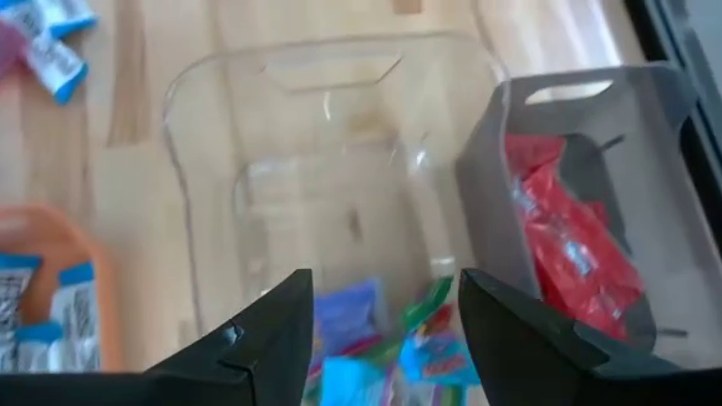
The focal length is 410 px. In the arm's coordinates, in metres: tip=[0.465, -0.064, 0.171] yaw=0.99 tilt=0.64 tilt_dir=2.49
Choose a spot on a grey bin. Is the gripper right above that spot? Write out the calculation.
Grey bin: pixel (585, 112)
Where the gripper would land: (362, 317)
Gap right in the picture ≈ 0.160 m
Gap up in the picture ≈ 0.144 m
Picture right, in the arm's axes = (cos(yaw), sin(yaw)) = (cos(0.99), sin(0.99)) = (0.549, 0.836)
Picture up, in the arm's axes = (-sin(yaw), cos(yaw)) = (-0.836, 0.549)
Move = gap right * picture right + gap up * picture up = 0.160 * (0.549, 0.836) + 0.144 * (-0.836, 0.549) = (-0.033, 0.213) m
Target = tip + move = (0.465, -0.064) + (-0.033, 0.213) = (0.432, 0.149) m
Distance to move = sqrt((-0.033)^2 + 0.213^2) = 0.216 m
Lined up (within 0.02 m)? 0.216 >= 0.02, so no
